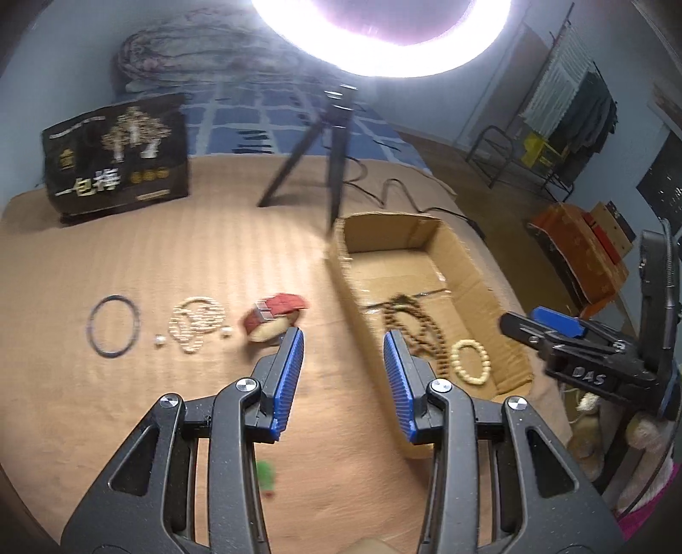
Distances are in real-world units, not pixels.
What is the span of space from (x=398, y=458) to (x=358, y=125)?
2.531ft

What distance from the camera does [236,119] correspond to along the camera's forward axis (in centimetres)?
53.2

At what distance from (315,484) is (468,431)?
0.191 meters

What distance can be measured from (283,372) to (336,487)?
178 mm

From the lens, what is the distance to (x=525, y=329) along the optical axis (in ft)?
0.485

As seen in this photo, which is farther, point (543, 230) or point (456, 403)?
point (543, 230)

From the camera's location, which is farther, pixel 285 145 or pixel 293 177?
pixel 285 145

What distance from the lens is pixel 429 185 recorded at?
0.538 metres

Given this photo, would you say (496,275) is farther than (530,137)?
No

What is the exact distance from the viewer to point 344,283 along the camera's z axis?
26.0 cm

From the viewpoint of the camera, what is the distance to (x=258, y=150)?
46.1 centimetres

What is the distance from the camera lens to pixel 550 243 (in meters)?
1.238

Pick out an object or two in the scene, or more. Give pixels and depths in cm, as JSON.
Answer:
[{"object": "red-strapped watch", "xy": [273, 318], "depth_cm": 20.8}]

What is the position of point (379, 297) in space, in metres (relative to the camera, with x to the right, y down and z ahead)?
(0.044, 0.034, 0.305)

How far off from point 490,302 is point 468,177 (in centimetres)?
154.1

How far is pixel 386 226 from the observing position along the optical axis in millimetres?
324

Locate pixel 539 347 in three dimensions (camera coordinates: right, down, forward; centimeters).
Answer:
(13.3, 5.3, 13.4)

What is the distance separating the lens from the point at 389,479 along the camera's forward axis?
0.186 meters
